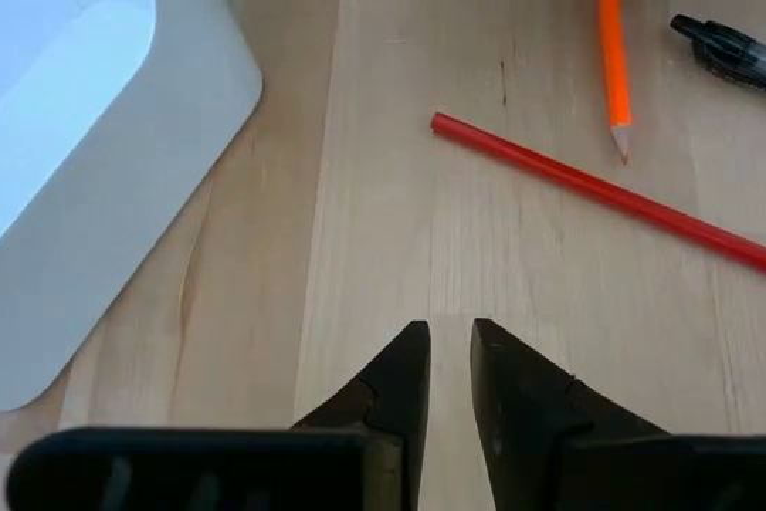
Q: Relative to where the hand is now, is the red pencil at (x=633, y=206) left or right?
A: right
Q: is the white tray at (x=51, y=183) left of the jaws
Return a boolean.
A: true
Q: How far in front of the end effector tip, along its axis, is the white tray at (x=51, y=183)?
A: 1.6in
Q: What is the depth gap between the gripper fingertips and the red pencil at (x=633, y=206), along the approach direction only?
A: 2.4in
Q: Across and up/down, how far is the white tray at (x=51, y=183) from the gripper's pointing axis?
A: left 4.7in / up 1.2in
